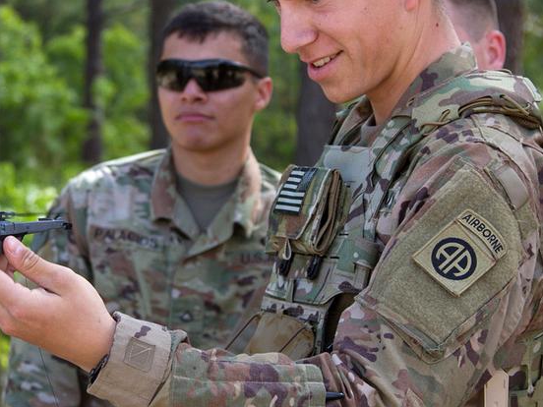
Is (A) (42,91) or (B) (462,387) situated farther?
(A) (42,91)

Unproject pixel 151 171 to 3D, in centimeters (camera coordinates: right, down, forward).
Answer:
(-44, -12, 367)

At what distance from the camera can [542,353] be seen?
6.54 ft

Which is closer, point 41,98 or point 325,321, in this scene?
point 325,321

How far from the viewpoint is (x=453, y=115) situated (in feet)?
6.04

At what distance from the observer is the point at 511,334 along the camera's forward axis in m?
1.73

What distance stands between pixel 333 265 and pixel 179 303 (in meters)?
1.57

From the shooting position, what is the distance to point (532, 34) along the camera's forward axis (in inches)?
471

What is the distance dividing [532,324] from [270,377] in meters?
0.56

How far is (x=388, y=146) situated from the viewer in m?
1.95

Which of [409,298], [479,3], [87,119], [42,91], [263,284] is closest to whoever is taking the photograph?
[409,298]

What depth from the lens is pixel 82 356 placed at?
1.63 metres

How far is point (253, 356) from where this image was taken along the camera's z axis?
5.52 feet

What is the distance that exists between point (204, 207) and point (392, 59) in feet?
5.60

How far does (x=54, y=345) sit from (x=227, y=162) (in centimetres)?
207

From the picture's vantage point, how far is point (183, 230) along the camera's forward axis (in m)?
3.45

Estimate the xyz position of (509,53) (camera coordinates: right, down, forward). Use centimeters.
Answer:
(142, -89, 596)

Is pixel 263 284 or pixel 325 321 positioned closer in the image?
pixel 325 321

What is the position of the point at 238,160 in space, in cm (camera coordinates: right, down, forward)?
(-12, -16, 365)

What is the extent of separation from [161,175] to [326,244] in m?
1.74

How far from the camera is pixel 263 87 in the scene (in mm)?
3710

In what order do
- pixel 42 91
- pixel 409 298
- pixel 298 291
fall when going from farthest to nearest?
pixel 42 91 > pixel 298 291 > pixel 409 298

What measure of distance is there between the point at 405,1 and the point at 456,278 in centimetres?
59
